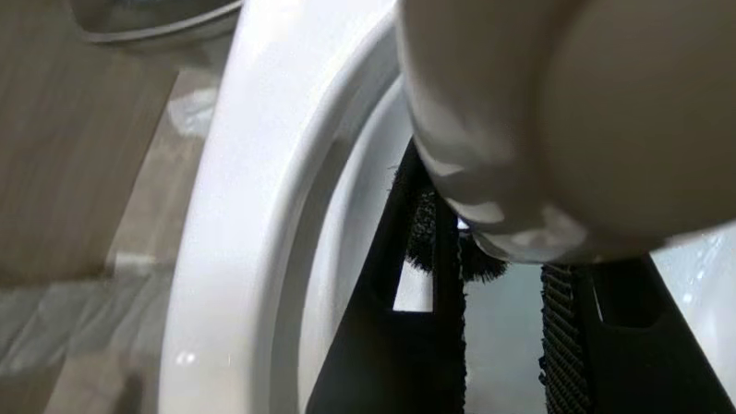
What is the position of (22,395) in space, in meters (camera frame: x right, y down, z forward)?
(-0.406, 0.222, 0.773)

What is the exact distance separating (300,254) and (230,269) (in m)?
0.04

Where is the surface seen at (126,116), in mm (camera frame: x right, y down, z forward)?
(-270, -103, 704)

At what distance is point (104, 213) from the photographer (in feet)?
2.47

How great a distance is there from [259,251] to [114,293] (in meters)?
0.41

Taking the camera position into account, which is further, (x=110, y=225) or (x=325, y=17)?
(x=110, y=225)

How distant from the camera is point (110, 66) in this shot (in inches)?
25.54

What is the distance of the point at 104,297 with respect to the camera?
0.61 metres

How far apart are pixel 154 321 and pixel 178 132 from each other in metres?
0.23

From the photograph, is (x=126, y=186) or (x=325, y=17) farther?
(x=126, y=186)

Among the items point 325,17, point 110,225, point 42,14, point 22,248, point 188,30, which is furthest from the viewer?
point 110,225

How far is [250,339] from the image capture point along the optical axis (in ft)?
0.88

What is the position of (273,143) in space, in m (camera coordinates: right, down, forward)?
(-0.039, -0.027, 0.261)

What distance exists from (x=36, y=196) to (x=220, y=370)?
0.47 metres

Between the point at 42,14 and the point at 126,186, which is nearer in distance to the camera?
the point at 42,14

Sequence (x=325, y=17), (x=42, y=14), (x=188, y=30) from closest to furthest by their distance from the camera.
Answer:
(x=325, y=17) < (x=188, y=30) < (x=42, y=14)

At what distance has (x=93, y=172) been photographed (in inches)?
27.76

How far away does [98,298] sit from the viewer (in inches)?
23.82

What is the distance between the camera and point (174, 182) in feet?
2.49

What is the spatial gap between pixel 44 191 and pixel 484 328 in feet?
1.64

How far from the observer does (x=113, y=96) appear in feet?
2.20

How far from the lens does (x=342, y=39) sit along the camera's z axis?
0.25 metres

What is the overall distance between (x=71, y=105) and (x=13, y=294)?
0.691ft
